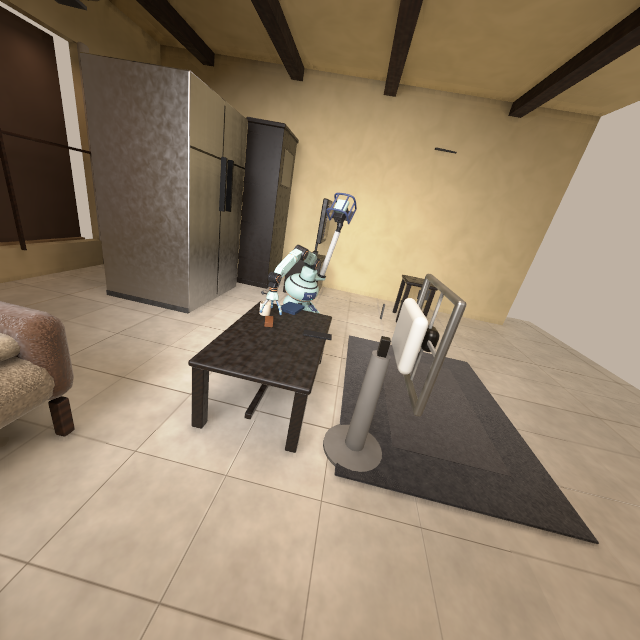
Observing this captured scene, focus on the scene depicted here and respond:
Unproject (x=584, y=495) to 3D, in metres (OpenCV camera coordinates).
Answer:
(1.648, 1.093, 1.705)

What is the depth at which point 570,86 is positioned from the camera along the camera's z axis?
2.96 metres

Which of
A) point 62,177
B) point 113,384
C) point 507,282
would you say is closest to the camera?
point 113,384

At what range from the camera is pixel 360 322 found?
12.387ft

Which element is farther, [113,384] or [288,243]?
[288,243]

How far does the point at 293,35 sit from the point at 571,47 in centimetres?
293.8

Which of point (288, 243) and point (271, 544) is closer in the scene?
point (271, 544)

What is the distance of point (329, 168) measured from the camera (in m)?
4.46

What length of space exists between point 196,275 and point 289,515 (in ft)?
8.39

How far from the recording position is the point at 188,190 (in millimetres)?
2589

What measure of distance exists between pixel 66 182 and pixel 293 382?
4.32 meters

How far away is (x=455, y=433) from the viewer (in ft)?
6.48

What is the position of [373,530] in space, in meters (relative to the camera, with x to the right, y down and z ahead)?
(0.251, 0.989, 1.285)

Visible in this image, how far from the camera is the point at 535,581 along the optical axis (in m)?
1.21

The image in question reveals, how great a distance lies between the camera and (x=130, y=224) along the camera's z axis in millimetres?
2788

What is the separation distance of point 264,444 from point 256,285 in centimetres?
313.8

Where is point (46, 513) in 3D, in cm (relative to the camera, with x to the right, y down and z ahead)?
(-111.4, 78.8, 111.5)

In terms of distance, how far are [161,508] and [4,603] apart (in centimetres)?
46.1

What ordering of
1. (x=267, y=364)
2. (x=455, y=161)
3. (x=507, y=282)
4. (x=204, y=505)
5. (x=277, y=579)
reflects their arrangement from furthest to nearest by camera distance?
(x=507, y=282), (x=455, y=161), (x=267, y=364), (x=204, y=505), (x=277, y=579)

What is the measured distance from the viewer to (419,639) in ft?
3.19

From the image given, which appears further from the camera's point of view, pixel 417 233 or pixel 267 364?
pixel 417 233

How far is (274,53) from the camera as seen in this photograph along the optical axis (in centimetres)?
380.0

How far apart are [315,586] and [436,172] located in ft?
16.33
